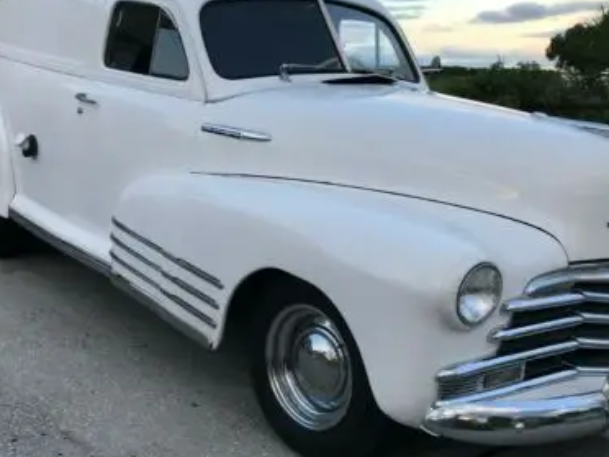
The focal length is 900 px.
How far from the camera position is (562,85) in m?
13.1

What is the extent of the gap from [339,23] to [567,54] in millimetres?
9547

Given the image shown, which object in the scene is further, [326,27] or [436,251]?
[326,27]

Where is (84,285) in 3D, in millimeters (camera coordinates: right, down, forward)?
(-1366, 355, 5578)

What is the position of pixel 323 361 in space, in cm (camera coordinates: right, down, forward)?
(7, 50, 342)

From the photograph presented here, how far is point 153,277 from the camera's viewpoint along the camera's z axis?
13.2 ft

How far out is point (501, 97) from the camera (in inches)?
503

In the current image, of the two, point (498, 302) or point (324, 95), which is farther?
point (324, 95)

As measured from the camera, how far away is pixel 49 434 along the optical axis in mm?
3642

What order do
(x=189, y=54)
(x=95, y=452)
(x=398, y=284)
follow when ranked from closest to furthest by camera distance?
1. (x=398, y=284)
2. (x=95, y=452)
3. (x=189, y=54)

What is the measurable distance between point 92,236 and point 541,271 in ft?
8.46

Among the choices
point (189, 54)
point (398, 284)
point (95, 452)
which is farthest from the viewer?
point (189, 54)

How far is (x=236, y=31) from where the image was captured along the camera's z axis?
14.4 ft

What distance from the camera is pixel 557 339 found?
3129mm

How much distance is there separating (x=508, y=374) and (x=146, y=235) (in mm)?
1785

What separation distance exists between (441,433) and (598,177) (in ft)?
3.60

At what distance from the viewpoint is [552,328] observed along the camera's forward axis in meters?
3.07

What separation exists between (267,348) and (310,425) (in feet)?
1.14

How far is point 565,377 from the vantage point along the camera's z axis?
10.2ft

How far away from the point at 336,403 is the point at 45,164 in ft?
8.56

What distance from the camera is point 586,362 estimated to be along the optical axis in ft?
10.5

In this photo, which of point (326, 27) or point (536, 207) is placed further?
point (326, 27)

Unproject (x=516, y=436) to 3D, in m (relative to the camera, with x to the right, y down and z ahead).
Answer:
(0.69, 0.68, 2.94)
